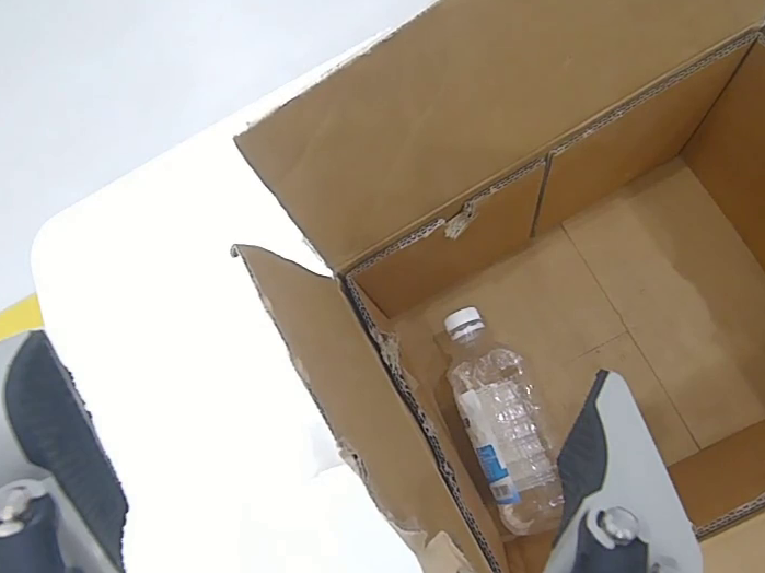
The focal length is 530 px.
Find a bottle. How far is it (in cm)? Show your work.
Location: (495, 395)
Edges: (464, 308), (545, 530)
Size in the image = sqrt((545 - 464)^2 + (530 - 308)^2) = 236 px
True size ≈ 18.5 cm
Depth = focal length * true size / size in the image = 530 * 18.5 / 236 = 41.5 cm
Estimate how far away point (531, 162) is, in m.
0.334
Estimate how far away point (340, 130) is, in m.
0.269
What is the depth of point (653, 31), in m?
0.281
